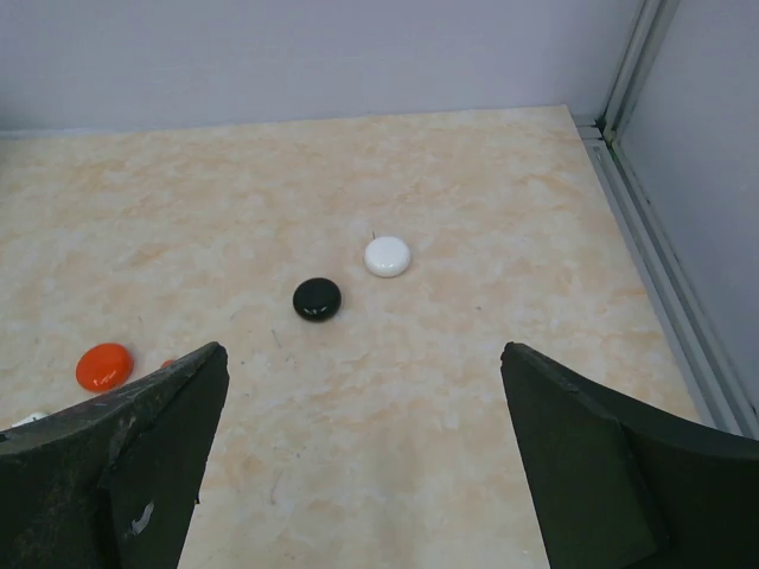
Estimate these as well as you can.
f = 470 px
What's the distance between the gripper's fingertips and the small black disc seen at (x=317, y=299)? Around 319 millimetres.
